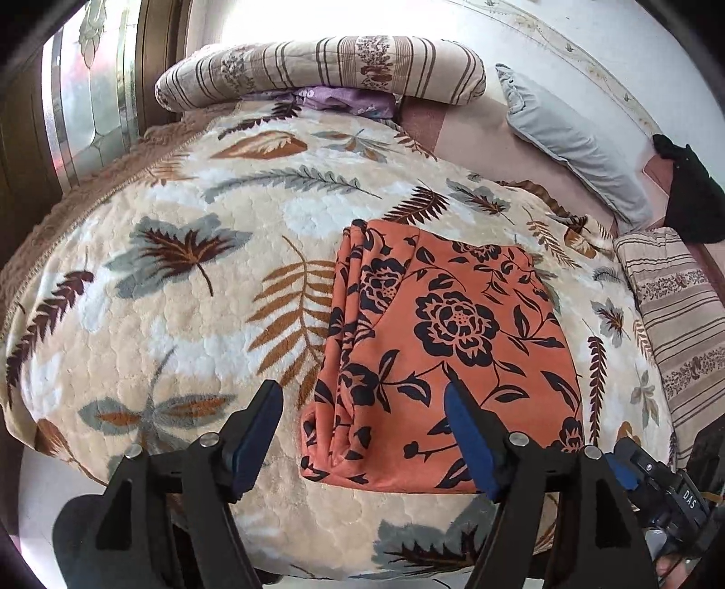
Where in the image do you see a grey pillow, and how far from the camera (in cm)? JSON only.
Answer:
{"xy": [571, 140], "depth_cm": 42.1}

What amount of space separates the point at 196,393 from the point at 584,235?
0.874 meters

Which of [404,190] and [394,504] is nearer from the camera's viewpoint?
[394,504]

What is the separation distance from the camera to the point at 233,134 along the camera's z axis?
41.5 centimetres

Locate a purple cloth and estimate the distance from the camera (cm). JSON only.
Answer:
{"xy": [340, 97], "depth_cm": 44.4}

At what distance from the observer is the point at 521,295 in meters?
0.262

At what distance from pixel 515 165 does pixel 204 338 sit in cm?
73.6

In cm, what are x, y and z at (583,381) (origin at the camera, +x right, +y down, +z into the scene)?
(30.7, 9.7, 28.4)

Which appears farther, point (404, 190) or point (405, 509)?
point (404, 190)

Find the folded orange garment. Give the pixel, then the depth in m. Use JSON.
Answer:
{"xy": [448, 344], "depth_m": 0.203}

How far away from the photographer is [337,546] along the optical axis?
5.68 inches

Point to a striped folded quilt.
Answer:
(675, 326)

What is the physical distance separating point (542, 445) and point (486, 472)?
14.8 centimetres

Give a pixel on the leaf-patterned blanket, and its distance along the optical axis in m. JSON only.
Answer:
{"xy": [181, 281], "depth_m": 0.217}

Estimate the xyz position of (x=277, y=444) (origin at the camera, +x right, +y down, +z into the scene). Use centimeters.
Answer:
(-5.8, 9.2, 17.0)

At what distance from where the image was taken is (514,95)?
47.6 centimetres

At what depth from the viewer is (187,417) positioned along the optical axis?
159 mm

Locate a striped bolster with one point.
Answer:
(317, 68)

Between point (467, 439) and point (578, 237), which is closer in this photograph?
point (467, 439)

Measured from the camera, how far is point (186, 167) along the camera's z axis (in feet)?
1.083

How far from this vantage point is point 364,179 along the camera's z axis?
0.404m

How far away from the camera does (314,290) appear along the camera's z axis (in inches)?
9.96

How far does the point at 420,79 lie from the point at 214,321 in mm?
551
